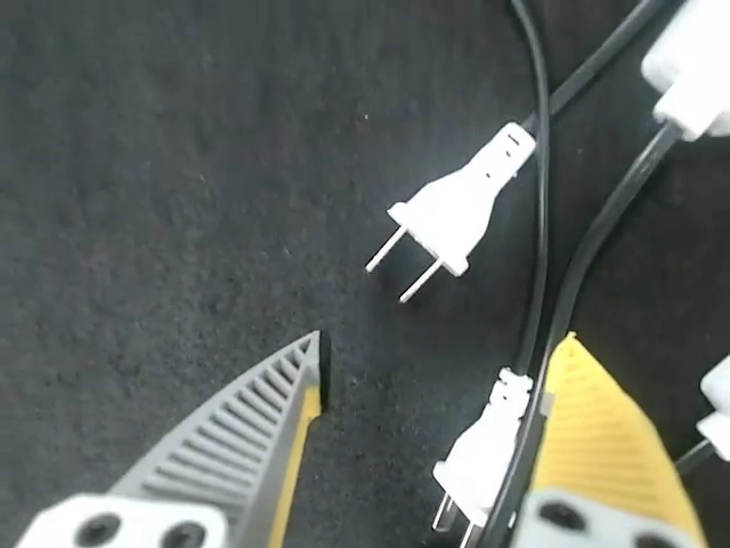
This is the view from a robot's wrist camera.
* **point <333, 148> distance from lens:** 14cm
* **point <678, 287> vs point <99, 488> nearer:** point <678, 287>
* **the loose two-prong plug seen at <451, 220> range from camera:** 13cm
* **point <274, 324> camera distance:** 15cm
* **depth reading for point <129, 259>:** 15cm
